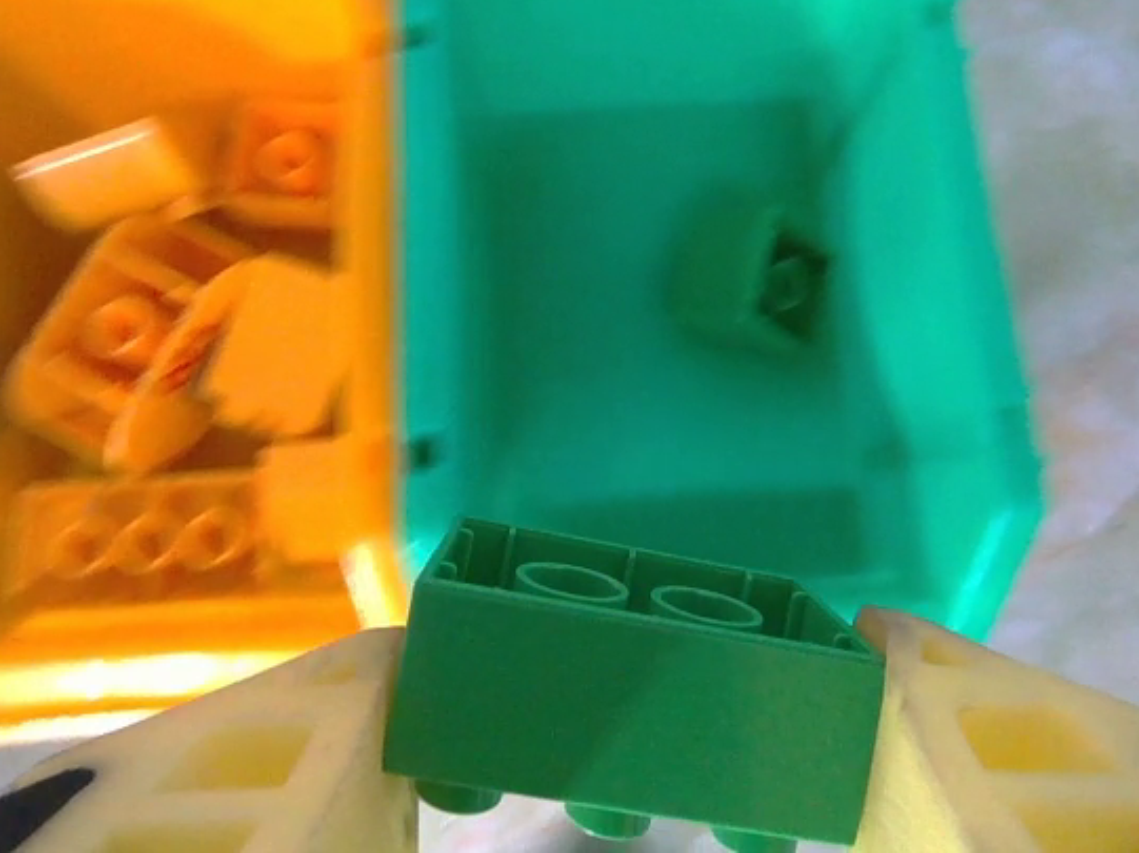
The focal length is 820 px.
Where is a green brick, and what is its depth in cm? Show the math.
Pixel: (630, 675)
Opposite edges: (403, 654), (875, 737)
Apparent size = sqrt((875 - 403)**2 + (737 - 654)**2) = 479 px
Actual size ~ 4.1 cm
Distance = focal length * actual size / apparent size = 820 * 4.1 / 479 = 7.0 cm
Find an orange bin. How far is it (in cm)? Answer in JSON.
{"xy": [146, 685], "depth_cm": 18.1}
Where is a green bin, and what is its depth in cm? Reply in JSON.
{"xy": [923, 264], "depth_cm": 17.8}
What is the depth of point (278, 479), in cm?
19.7
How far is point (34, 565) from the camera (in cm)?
20.4
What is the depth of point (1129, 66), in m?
0.26
